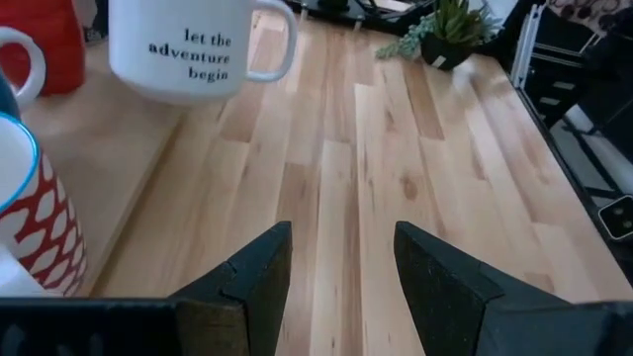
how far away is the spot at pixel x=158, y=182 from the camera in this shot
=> roughly 32.2 centimeters
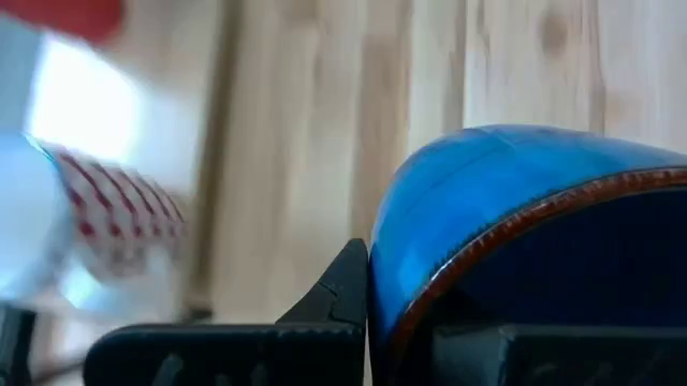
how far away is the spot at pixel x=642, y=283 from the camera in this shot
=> roughly 10.7 centimeters
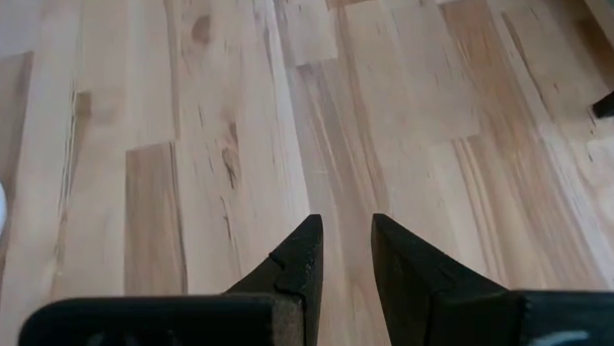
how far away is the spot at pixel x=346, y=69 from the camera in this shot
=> roughly 25.5 centimeters
